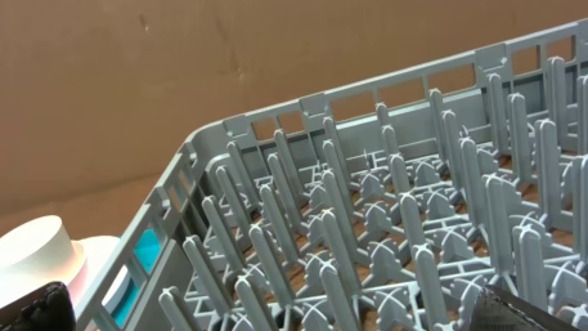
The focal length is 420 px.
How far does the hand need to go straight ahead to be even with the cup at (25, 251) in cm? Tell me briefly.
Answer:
23.5 cm along the approach axis.
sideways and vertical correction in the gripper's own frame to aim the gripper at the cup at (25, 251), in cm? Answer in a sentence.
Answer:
Go 22.6 cm left and 16.8 cm down.
